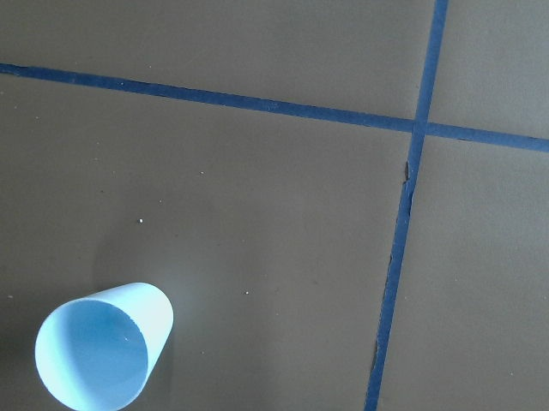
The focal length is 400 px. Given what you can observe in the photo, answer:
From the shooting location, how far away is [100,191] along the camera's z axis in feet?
1.087

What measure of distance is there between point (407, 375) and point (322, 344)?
0.075 m

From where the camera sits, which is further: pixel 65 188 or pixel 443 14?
pixel 65 188

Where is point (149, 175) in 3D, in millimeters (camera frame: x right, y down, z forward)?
(-104, -23, 329)

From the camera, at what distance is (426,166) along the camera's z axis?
31.8 centimetres

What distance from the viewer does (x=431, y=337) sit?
0.326 meters

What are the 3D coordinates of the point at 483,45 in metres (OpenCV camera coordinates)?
(0.163, -0.125, 0.311)

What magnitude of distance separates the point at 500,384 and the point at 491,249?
0.112m

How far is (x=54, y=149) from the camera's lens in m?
0.331

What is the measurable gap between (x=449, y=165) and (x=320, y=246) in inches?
4.80

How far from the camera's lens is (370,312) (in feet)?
1.072

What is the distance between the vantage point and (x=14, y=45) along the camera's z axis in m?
0.327

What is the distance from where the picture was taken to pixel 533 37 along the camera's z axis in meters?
0.308

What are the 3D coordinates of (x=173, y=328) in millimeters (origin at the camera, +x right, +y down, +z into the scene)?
(-86, 105, 336)

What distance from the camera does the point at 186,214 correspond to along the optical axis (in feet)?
1.080

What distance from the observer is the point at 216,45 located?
320mm

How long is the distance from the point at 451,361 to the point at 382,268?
0.097 meters

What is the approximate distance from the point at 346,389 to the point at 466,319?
0.375ft

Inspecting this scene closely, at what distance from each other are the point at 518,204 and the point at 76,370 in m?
0.355
